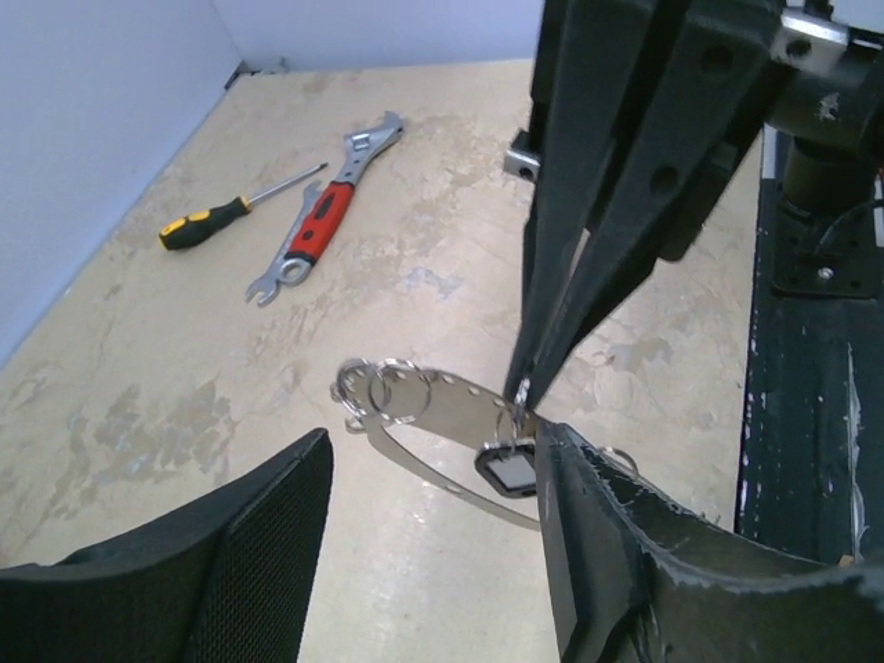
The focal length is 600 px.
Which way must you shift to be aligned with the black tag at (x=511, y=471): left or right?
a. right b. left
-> a
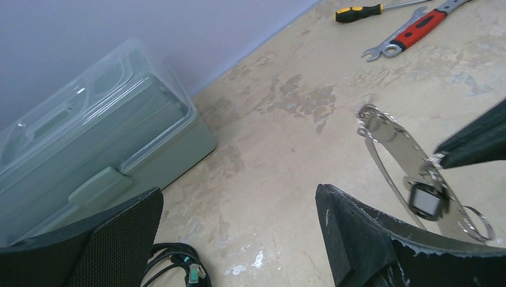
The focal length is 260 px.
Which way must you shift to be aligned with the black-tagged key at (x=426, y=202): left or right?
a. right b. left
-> a
